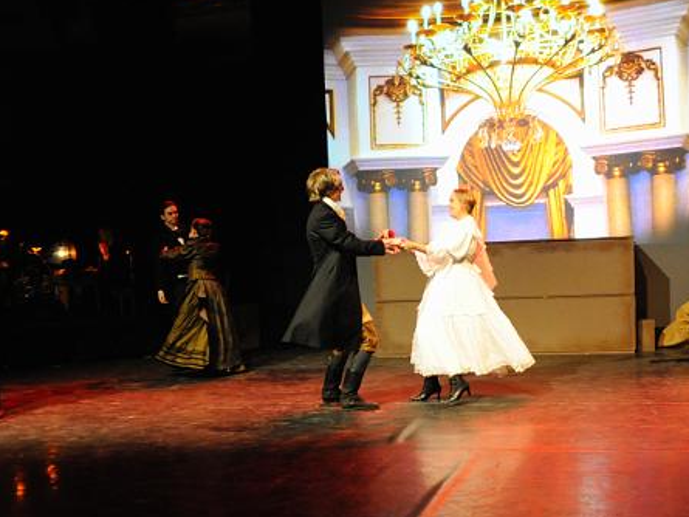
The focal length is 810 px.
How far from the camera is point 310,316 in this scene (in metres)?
4.94

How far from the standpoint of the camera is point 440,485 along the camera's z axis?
124 inches

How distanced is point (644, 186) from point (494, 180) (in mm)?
1543

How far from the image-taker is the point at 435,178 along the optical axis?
28.7ft

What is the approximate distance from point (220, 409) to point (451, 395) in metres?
1.53

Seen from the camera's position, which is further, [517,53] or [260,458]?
[517,53]

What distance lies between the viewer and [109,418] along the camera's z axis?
5313 mm

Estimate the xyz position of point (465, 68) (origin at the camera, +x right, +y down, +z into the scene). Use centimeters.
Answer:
(126, -197, 838)

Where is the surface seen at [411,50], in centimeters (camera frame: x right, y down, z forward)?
(72, -223, 872)

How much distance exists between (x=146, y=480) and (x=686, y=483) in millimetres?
2226

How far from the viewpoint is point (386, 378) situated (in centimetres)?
669

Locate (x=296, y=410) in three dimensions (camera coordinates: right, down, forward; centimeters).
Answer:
(-30, 97, 520)

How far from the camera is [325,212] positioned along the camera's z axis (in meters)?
5.05

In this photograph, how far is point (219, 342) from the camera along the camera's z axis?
7.28m

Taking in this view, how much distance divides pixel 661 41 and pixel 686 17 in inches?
14.0

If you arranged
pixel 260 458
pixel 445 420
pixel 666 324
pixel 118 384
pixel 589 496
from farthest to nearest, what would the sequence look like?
pixel 666 324
pixel 118 384
pixel 445 420
pixel 260 458
pixel 589 496

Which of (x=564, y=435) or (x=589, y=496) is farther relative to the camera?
(x=564, y=435)

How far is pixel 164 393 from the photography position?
6365 mm

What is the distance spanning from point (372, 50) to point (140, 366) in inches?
166

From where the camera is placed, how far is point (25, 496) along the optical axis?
3.42m

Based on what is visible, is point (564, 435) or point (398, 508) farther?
point (564, 435)

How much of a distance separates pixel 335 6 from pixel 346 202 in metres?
2.26

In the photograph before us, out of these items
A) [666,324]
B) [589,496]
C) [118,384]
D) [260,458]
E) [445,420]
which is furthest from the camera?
[666,324]
